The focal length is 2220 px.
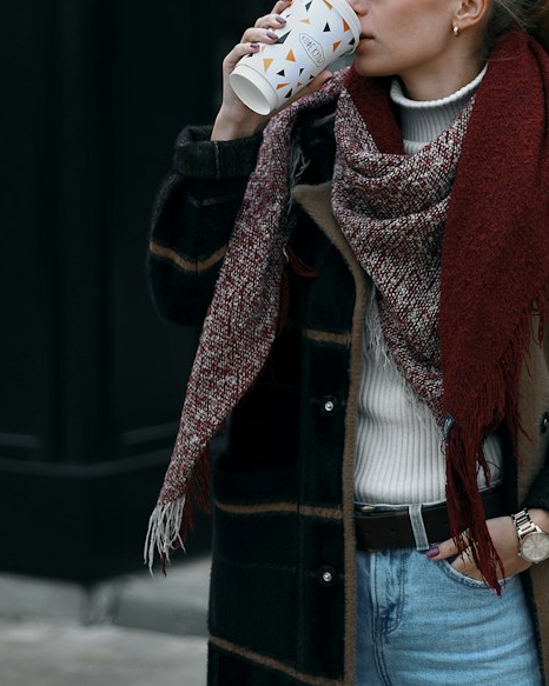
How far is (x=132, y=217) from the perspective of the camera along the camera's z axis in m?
6.65

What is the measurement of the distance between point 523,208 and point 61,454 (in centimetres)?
381

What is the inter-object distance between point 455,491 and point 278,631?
0.36m

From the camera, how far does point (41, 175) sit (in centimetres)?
658

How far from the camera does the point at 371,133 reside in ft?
10.2

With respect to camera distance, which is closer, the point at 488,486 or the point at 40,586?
the point at 488,486

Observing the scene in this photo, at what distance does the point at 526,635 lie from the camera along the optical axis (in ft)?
10.1

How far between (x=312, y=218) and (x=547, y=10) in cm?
46

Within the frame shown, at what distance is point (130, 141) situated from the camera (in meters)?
6.62

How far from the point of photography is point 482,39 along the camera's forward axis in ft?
10.3

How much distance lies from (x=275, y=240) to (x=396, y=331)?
0.75ft

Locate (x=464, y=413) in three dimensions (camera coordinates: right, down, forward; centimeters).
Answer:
(25, 9, 295)

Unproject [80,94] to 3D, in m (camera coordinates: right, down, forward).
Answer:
(-0.56, -0.72, 6.48)

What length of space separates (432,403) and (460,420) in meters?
0.09

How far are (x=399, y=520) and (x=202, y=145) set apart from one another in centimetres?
61

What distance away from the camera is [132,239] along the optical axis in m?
6.65

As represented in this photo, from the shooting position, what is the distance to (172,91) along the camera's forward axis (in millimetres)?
6737

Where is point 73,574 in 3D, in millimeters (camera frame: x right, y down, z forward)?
(-589, 680, 6621)

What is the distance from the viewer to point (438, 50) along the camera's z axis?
10.2ft

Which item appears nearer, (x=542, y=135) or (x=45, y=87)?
(x=542, y=135)

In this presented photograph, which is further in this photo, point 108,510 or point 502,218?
point 108,510
